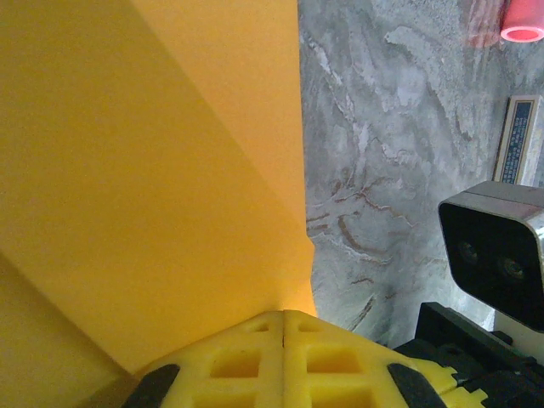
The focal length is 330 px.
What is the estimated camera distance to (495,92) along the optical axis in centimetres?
21.2

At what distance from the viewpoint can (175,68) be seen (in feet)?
0.188

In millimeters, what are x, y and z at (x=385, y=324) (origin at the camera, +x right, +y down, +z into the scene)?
(51, 56, 156)

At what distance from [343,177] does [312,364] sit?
0.057m

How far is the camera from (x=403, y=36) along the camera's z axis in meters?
0.115

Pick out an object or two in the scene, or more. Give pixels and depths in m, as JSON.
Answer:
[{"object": "paper", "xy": [144, 170], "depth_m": 0.056}]

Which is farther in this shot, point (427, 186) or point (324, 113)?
point (427, 186)

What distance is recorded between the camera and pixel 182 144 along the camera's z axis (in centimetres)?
6.1

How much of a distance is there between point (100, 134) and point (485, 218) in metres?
0.118

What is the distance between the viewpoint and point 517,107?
0.778ft

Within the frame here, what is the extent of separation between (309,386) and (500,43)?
0.231m

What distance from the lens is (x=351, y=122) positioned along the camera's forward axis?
103mm

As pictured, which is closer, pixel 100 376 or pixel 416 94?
pixel 100 376

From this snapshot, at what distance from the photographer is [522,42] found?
0.775 ft

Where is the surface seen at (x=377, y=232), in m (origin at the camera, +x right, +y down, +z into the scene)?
(0.040, 0.011, 0.131)

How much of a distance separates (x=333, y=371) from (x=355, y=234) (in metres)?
0.055

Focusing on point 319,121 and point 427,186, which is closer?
point 319,121

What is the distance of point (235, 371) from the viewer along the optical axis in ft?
0.233
